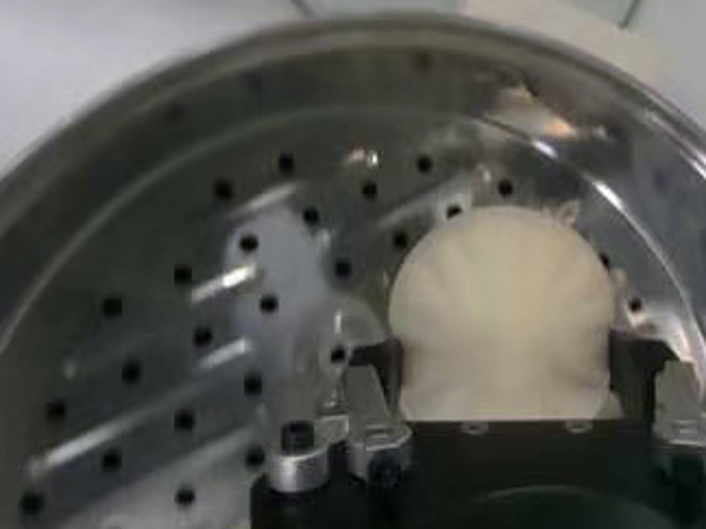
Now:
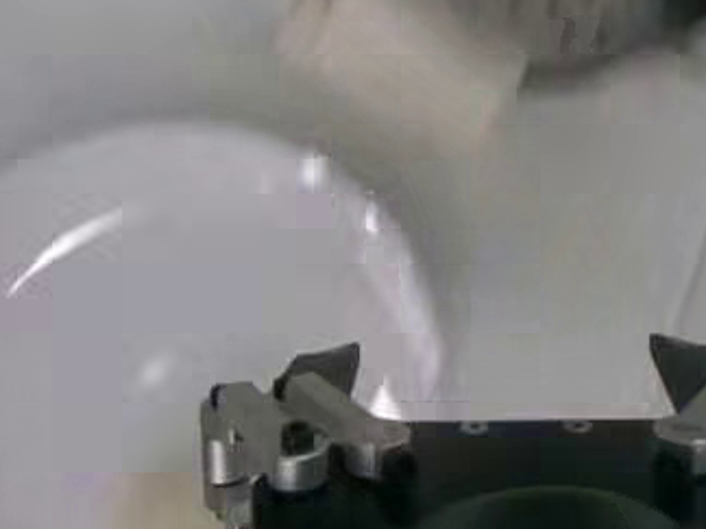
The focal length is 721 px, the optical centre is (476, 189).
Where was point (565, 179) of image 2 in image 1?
out of view
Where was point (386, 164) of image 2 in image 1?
out of view
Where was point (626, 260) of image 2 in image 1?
out of view
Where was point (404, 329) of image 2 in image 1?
out of view
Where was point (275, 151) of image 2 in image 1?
out of view
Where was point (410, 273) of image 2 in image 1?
out of view
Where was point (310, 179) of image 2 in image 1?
out of view
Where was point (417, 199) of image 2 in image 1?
out of view
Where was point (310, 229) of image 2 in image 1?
out of view
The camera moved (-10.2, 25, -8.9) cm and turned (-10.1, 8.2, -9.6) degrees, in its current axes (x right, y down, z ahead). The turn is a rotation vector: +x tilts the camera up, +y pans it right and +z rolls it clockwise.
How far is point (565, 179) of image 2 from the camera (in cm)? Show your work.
Match in image 1: out of view, so can't triangulate
Depth ≈ 53.5 cm
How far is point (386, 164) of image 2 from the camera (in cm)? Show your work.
Match in image 1: out of view, so can't triangulate
Depth ≈ 47.5 cm
